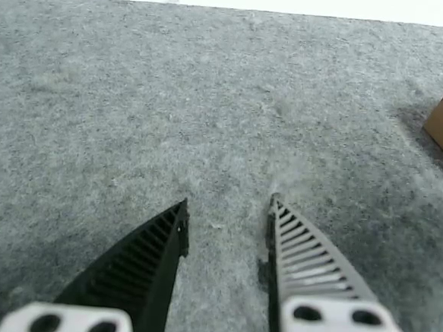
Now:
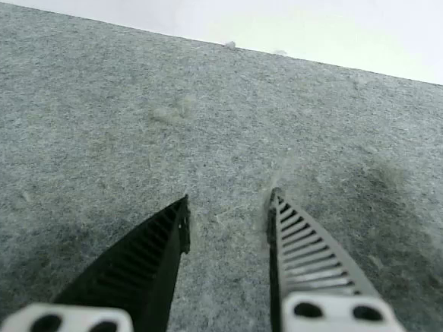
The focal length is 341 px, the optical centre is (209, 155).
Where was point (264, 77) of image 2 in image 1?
[158, 28]
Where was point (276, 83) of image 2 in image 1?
[171, 33]
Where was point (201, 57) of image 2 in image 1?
[86, 14]
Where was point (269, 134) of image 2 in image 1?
[166, 87]
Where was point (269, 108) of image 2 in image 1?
[165, 60]
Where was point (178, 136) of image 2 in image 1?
[66, 103]
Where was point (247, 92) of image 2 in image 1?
[140, 46]
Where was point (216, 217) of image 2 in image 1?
[115, 182]
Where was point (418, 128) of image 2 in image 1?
[311, 60]
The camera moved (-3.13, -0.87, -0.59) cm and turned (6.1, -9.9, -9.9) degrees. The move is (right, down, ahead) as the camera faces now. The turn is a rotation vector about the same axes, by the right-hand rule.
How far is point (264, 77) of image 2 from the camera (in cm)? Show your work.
Same point in image 1: (158, 28)
Lens distortion: small
Without the rotation = (158, 28) rotated by (-6.1, 9.9, 9.9) degrees = (236, 67)
Parallax in x = 236 − 264 = -28 px
Pixels from centre = 236 − 209 = 27 px
Depth = (focal length × move right − pixels from centre × move ahead) ÷ parallax = (341 × (-3.13) − 27 × (-0.59)) ÷ (-28) = (-1067.33 − (-15.93)) ÷ (-28) = -1051.4 ÷ (-28) = 37.6 cm
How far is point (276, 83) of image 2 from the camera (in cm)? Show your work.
Same point in image 1: (171, 33)
Lens distortion: small
Without the rotation = (171, 33) rotated by (-6.1, 9.9, 9.9) degrees = (248, 73)
Parallax in x = 248 − 276 = -28 px
Pixels from centre = 248 − 209 = 39 px
Depth = (focal length × move right − pixels from centre × move ahead) ÷ parallax = (341 × (-3.13) − 39 × (-0.59)) ÷ (-28) = (-1067.33 − (-23.01)) ÷ (-28) = -1044.32 ÷ (-28) = 37.3 cm
